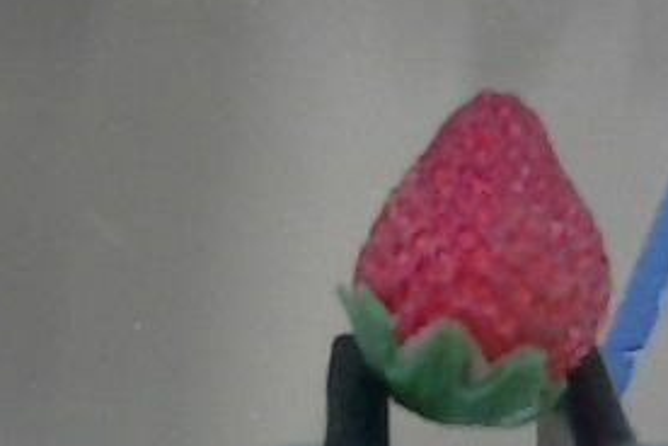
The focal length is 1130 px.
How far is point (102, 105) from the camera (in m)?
0.20
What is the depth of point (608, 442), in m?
0.12
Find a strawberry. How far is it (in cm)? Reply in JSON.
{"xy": [475, 304], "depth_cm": 13.7}
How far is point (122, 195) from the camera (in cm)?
21.2
